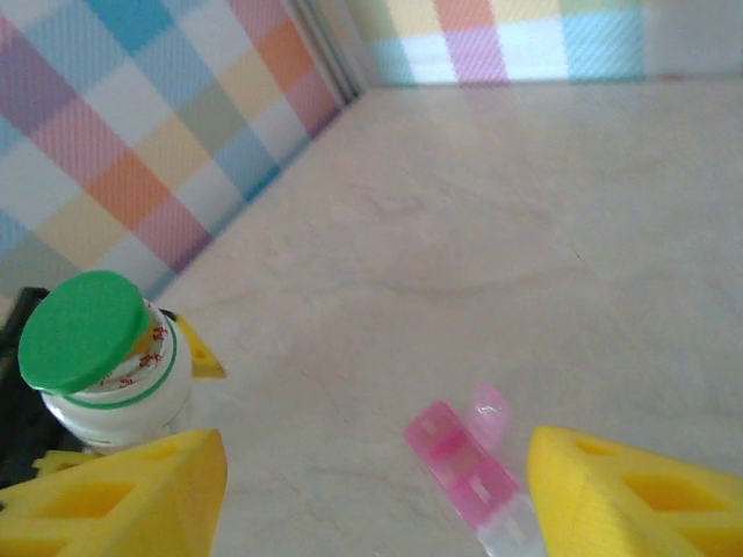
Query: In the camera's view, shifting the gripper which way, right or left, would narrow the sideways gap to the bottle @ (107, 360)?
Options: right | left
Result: left
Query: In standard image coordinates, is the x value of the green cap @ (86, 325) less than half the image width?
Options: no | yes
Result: yes
